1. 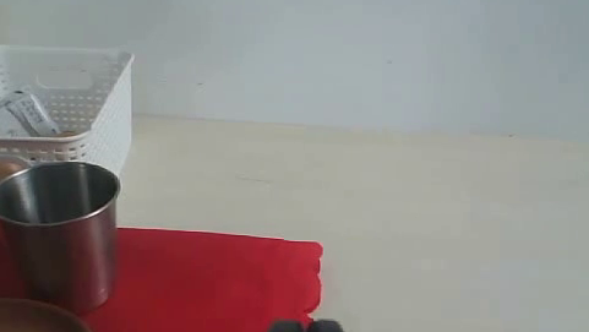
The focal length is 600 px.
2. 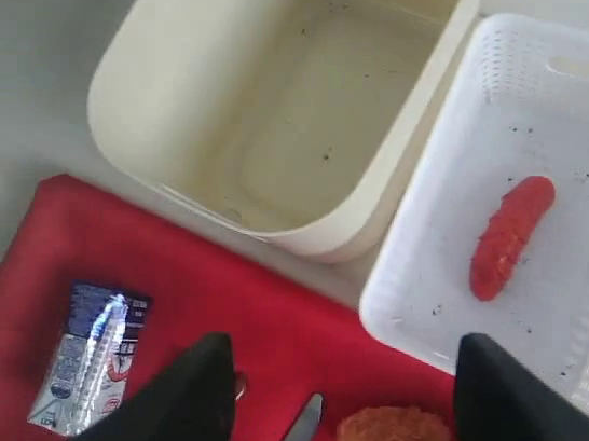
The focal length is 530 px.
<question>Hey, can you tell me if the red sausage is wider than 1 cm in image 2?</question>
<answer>yep</answer>
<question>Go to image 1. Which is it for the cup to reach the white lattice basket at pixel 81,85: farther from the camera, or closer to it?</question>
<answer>farther</answer>
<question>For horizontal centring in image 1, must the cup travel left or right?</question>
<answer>right</answer>
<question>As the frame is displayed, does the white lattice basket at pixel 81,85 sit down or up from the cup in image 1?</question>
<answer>up</answer>
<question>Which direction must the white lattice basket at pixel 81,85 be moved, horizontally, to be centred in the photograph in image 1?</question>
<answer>right</answer>
